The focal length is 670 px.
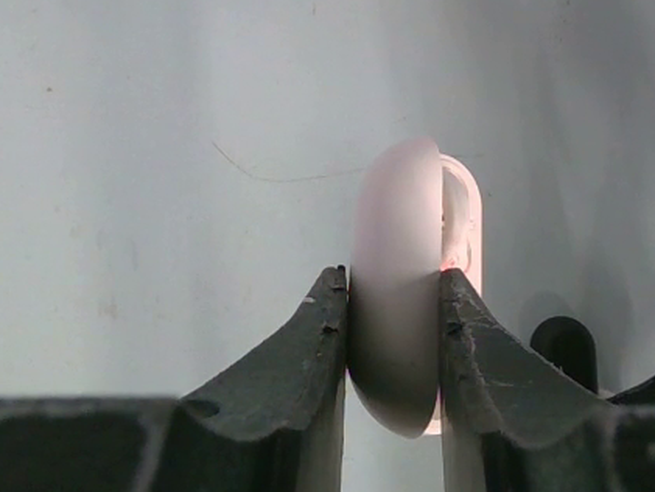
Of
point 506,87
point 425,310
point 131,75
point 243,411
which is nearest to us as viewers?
point 243,411

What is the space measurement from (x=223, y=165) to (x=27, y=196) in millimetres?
103

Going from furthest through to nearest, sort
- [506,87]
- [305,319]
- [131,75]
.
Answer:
[506,87] → [131,75] → [305,319]

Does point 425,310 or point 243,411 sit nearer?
point 243,411

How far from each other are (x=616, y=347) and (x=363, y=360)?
12.45 inches

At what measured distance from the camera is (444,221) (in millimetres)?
155

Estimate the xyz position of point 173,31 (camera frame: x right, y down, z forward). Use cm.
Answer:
(-9.1, -12.8, 40.5)

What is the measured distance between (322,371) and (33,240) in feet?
1.04

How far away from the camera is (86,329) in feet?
1.21

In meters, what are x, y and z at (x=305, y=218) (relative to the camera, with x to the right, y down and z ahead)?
(-0.012, -0.016, 0.394)

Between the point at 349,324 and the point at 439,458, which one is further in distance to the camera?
the point at 439,458

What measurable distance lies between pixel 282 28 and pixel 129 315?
19.2 cm

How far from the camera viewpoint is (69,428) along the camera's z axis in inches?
1.44

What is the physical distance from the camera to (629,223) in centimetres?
42.0

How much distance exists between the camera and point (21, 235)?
373 mm

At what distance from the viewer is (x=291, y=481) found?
7.2 centimetres

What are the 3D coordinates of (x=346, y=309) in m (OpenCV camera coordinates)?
(0.004, 0.012, 0.133)

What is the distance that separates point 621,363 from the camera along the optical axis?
0.40 meters

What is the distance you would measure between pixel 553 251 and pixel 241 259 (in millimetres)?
190

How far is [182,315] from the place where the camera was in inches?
14.78

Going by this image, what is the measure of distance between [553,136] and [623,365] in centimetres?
15.2

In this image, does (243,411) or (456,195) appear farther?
(456,195)

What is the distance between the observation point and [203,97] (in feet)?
1.31
